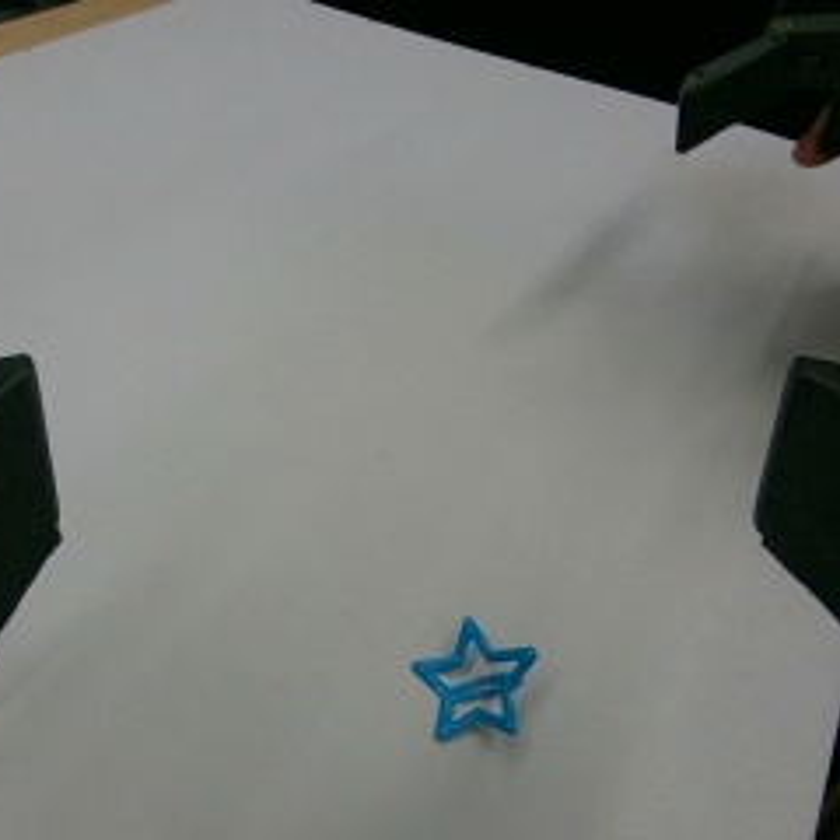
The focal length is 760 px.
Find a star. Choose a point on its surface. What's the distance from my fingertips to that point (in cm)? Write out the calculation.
Where the fingertips would meet: at (421, 433), depth ≈ 11.2 cm
Star: at (474, 680), depth ≈ 19.7 cm
Forward = object depth − fingertip depth = 19.7 − 11.2 = 8.5 cm
Right of the fingertips ≈ 2.1 cm
Down from the fingertips ≈ 6.6 cm
Distance = √(forward² + right² + down²) = √(8.5² + 2.1² + 6.6²) = 11.0 cm
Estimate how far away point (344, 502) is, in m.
0.237
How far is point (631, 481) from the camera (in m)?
0.250
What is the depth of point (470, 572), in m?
0.222
